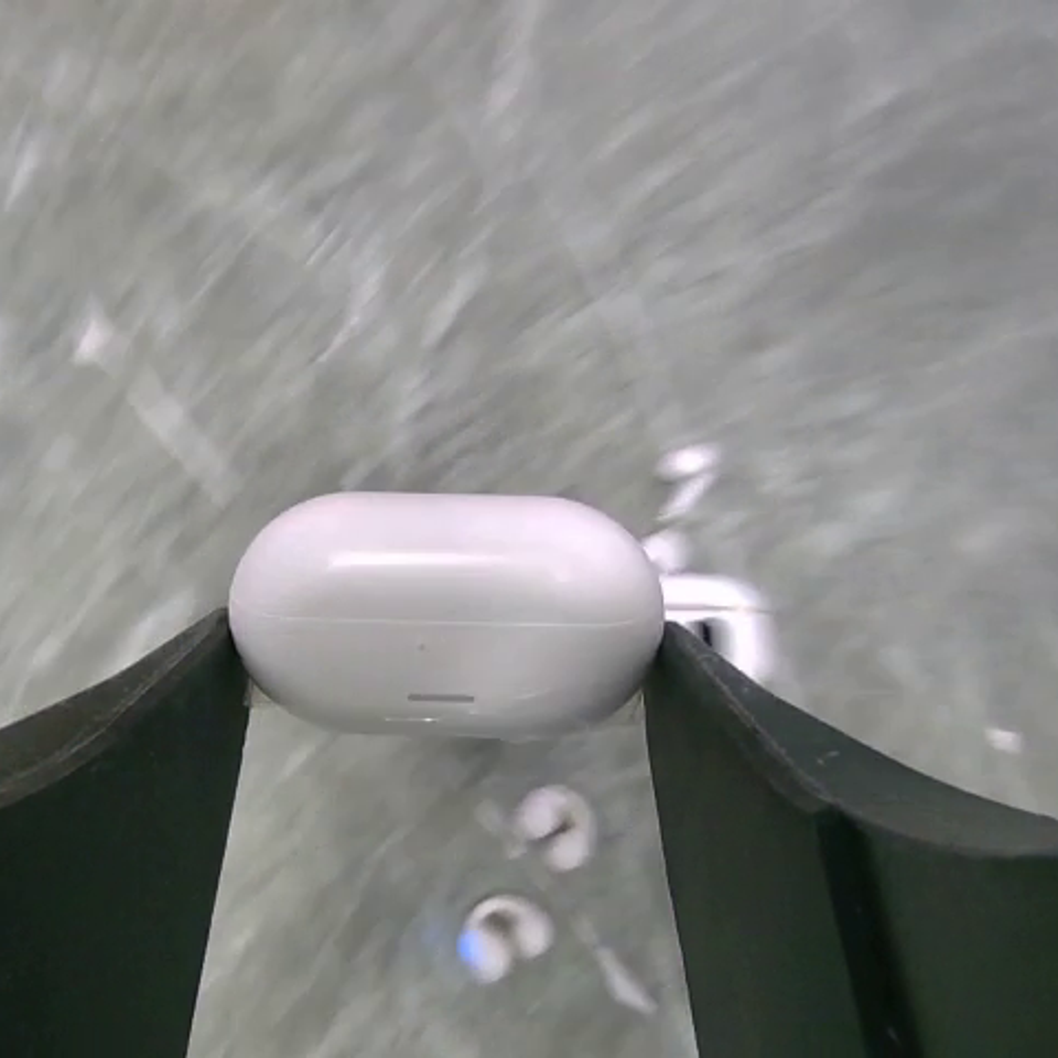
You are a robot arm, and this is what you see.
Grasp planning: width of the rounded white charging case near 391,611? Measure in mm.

Roughly 36 mm.

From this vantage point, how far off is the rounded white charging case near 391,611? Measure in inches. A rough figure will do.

5 in, roughly.

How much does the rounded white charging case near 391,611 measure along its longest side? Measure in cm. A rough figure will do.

My estimate is 6 cm.

